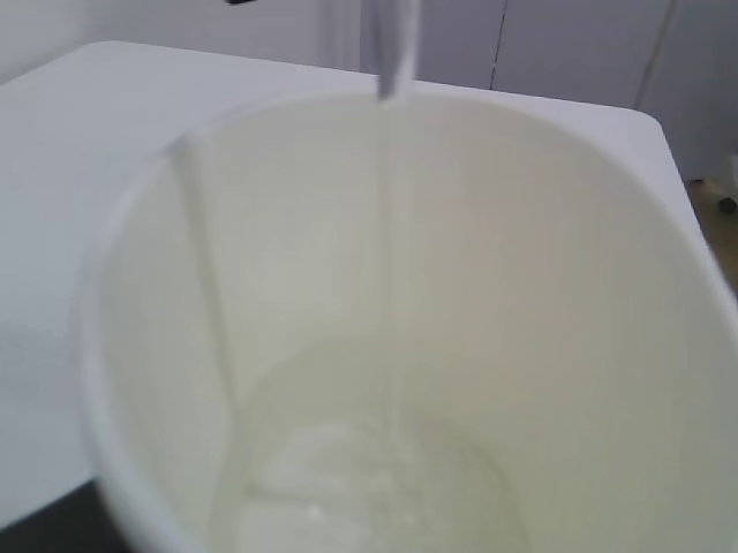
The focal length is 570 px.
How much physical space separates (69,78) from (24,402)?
0.409 meters

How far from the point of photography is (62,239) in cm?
35.1

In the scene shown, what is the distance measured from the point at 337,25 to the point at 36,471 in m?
1.130

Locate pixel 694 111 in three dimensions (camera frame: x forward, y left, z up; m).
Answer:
(1.510, -0.859, 0.387)

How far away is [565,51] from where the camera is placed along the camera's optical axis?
1473 millimetres

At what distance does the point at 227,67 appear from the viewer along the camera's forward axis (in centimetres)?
59.8

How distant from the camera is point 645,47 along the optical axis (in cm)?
141.6

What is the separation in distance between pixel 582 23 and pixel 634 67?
177 millimetres

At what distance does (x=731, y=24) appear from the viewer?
135.3 centimetres

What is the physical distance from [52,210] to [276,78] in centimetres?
27.7

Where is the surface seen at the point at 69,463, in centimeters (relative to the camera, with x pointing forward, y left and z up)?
(22.7, 11.9, -8.2)

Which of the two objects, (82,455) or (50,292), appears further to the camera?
(50,292)

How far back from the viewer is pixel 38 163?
421 mm

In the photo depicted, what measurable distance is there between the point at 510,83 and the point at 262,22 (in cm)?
87.2

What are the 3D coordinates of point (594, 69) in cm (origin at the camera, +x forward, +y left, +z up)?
(148.1, -58.3, 48.7)

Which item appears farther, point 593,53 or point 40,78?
point 593,53

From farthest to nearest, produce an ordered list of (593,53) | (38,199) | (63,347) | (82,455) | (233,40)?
1. (593,53)
2. (233,40)
3. (38,199)
4. (63,347)
5. (82,455)

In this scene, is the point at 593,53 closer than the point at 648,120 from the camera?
No

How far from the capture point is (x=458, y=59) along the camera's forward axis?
5.136ft

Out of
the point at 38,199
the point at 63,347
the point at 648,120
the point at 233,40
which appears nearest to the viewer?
the point at 63,347

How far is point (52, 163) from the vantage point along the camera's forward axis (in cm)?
42.3

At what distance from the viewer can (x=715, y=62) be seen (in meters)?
1.418

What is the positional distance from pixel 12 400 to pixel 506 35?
1.494 m
